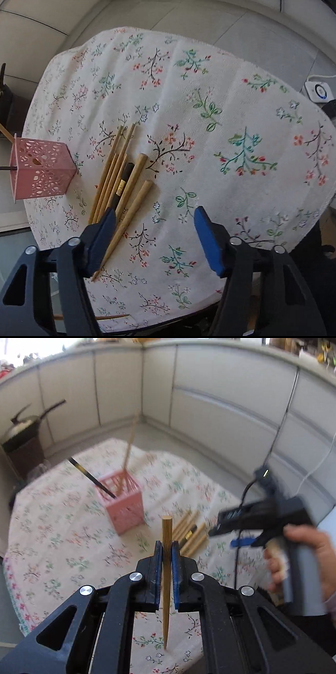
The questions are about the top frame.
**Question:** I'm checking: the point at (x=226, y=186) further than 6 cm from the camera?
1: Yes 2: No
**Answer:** 1

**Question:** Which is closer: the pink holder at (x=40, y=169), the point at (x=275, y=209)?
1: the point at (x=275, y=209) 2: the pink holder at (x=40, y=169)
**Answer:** 1

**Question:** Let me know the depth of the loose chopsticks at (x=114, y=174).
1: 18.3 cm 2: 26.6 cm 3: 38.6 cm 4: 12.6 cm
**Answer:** 1

